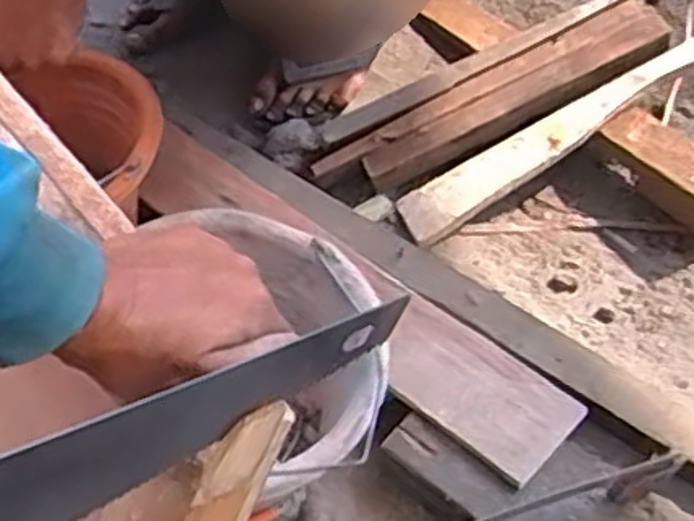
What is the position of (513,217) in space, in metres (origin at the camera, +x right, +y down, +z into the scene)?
(0.176, -0.045, 0.992)

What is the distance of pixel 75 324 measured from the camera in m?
0.370

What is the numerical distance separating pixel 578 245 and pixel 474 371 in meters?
0.236

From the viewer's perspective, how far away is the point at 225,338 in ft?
1.271

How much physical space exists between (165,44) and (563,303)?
0.579 meters

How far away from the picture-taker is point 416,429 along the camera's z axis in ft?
2.586

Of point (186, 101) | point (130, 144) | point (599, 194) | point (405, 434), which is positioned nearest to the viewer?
point (405, 434)

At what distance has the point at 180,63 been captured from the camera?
1.130 meters

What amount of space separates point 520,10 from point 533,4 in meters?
0.018

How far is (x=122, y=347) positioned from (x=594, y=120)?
711 mm

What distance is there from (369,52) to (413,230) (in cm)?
26.3

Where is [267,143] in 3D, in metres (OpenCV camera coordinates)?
(-0.090, -0.133, 1.050)

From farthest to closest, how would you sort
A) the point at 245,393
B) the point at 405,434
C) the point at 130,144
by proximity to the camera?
the point at 130,144, the point at 405,434, the point at 245,393

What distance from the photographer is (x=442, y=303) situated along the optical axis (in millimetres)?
878

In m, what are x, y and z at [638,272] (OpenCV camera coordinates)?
(0.292, 0.012, 0.950)

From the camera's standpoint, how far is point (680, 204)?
0.972 m

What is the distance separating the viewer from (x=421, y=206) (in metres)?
0.981

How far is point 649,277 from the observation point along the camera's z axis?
94.6 cm

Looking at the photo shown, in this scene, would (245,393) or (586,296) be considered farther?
(586,296)

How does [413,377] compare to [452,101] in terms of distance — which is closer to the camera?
[413,377]

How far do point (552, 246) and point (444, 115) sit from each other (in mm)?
177

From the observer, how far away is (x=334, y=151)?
3.253 ft

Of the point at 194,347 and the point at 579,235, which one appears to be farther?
the point at 579,235
